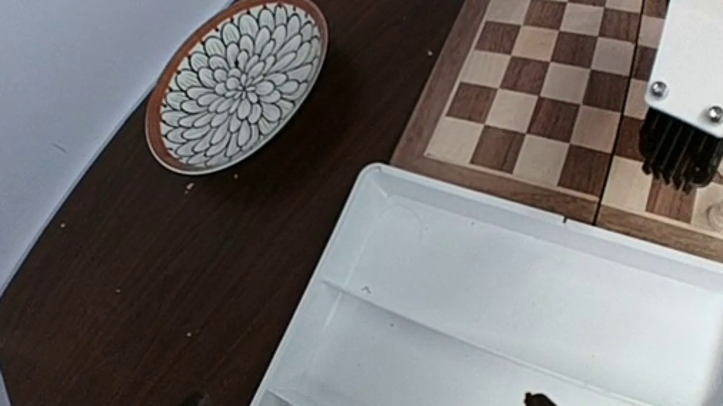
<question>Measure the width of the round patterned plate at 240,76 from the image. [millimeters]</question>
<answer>204 mm</answer>
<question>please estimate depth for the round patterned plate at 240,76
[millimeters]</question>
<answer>463 mm</answer>
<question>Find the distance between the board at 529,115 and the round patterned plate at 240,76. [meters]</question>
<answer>0.286 m</answer>
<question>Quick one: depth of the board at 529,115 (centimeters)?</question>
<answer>30.6 cm</answer>
